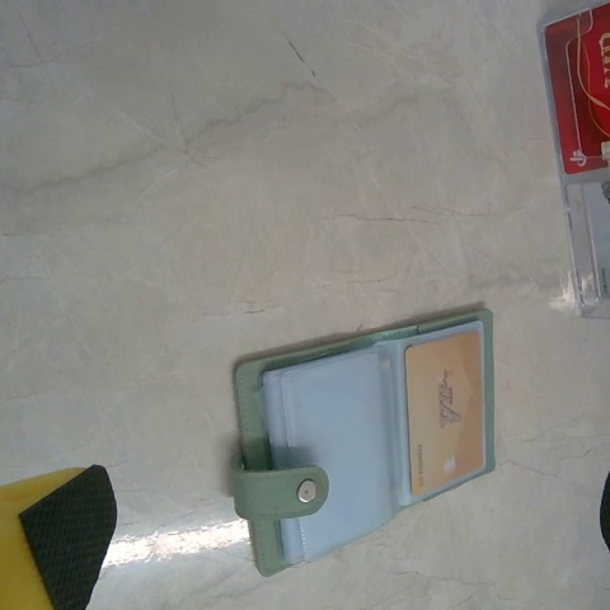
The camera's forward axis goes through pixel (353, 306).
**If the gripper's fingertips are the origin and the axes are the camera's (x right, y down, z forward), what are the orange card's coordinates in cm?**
5.2, 2.1, 18.8

